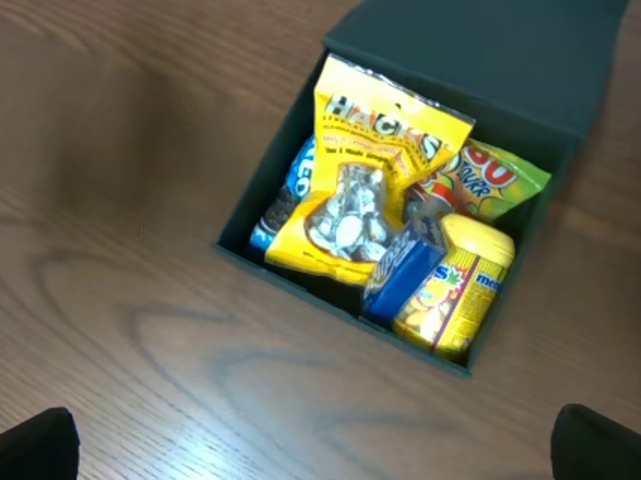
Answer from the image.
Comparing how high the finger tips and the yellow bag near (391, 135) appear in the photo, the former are lower.
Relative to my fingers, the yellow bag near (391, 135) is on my right.
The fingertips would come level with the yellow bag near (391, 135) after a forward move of 0.29 m.
